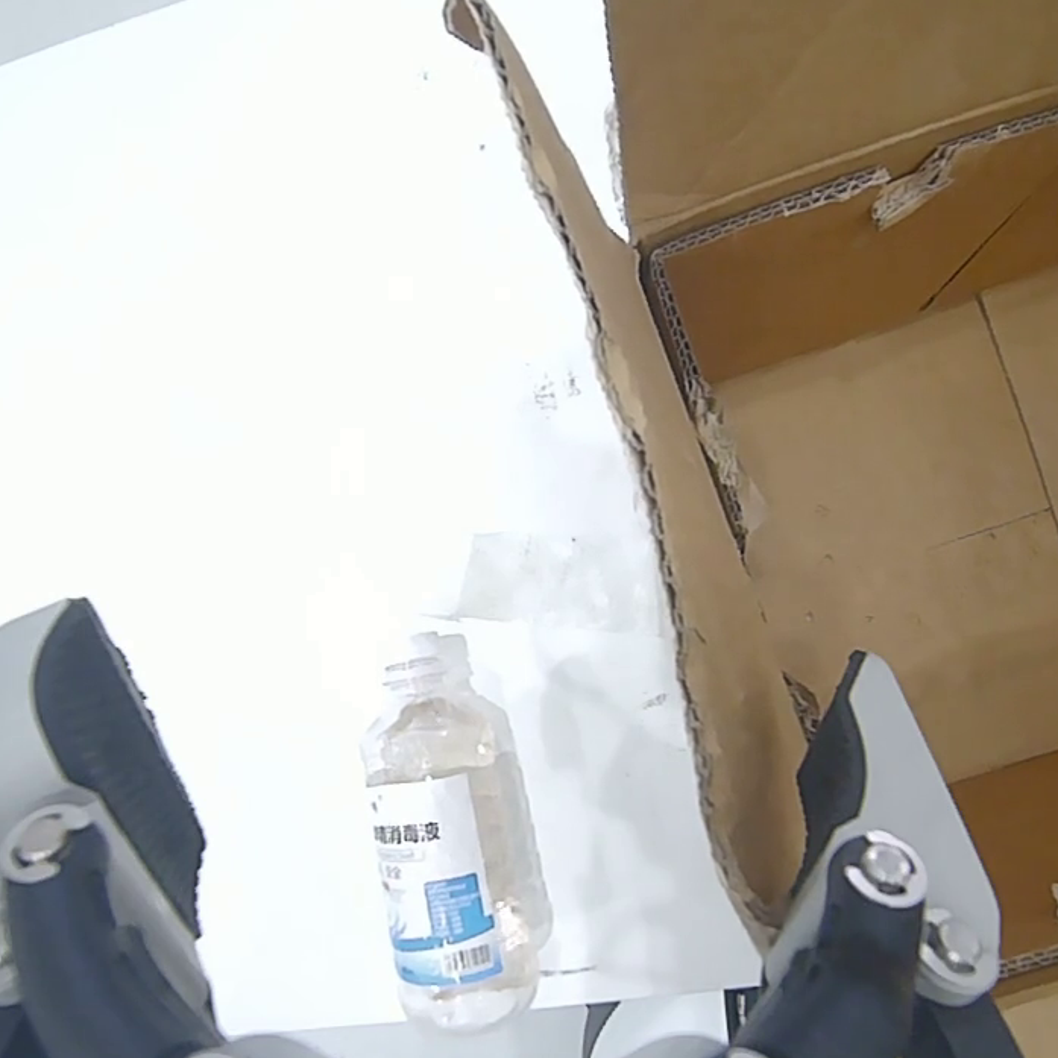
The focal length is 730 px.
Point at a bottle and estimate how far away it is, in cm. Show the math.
Location: (459, 869)
Edges: (423, 633), (487, 1025)
Size in the image = sqrt((487 - 423)**2 + (1025 - 633)**2) = 397 px
Physical size ~ 17.9 cm
Depth = focal length * physical size / size in the image = 730 * 17.9 / 397 = 32.9 cm
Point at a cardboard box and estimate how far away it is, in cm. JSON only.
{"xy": [1039, 324], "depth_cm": 33.7}
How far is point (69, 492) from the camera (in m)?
0.408
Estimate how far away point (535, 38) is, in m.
0.374
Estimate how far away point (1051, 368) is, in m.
0.336
